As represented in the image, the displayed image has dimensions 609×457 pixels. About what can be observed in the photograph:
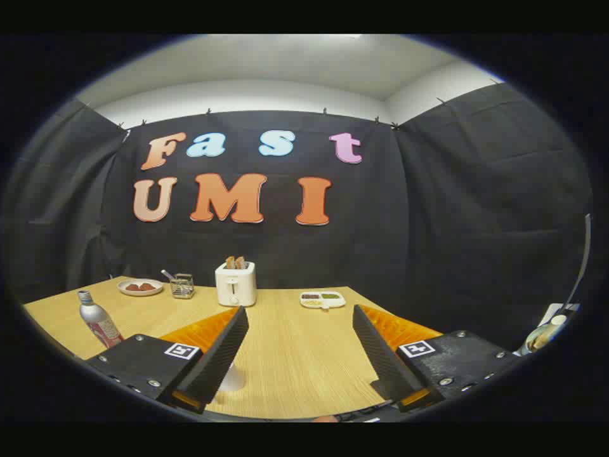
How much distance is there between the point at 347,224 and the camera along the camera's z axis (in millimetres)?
943

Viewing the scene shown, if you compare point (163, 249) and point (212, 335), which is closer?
point (212, 335)

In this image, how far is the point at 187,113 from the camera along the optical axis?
107.6cm

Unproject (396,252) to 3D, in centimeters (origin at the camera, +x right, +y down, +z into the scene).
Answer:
(46.3, 13.2, 96.2)

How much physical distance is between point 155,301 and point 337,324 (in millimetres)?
637

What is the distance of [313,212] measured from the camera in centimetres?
92.3

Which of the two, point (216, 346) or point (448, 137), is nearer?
point (216, 346)

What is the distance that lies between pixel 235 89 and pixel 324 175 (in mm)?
1163

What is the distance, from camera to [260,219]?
2.893 feet

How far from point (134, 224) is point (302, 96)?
4.968 feet

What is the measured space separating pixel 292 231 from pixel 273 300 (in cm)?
34.7

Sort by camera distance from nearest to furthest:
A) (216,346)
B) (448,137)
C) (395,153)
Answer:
(216,346)
(448,137)
(395,153)

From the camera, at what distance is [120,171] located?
788 millimetres

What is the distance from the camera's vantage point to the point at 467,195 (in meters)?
0.684

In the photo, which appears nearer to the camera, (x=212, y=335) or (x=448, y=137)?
(x=212, y=335)

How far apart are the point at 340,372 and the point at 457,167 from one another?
99.4cm

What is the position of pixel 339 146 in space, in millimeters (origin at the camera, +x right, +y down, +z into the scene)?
(186, -484, 991)

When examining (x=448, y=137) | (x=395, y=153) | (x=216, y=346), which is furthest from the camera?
(x=395, y=153)

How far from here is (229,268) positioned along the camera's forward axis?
0.690 m

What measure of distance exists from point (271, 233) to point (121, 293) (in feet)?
2.392

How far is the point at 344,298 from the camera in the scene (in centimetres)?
74.3

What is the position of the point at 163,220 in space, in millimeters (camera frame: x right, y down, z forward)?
(-648, -50, 806)

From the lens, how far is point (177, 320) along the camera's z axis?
0.461 m
